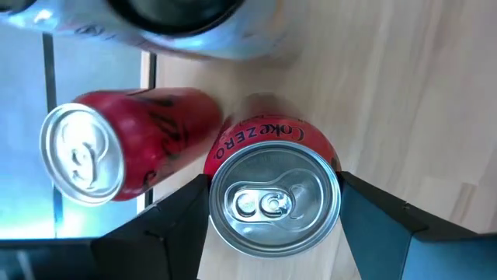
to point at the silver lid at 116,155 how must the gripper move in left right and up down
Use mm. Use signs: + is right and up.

[-70, +11]

